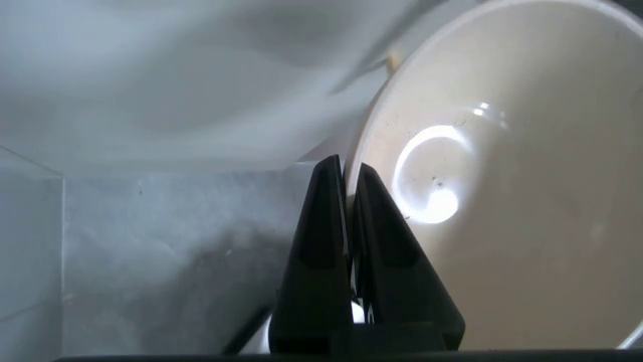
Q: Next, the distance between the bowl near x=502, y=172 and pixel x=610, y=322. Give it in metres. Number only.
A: 0.08
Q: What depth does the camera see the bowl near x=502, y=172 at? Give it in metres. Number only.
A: 0.17
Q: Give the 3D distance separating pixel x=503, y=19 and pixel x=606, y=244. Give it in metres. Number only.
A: 0.11
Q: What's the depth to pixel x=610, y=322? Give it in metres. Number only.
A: 0.13
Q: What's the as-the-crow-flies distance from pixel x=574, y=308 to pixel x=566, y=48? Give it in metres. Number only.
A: 0.11
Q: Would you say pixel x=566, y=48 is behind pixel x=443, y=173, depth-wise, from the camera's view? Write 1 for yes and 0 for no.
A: 0
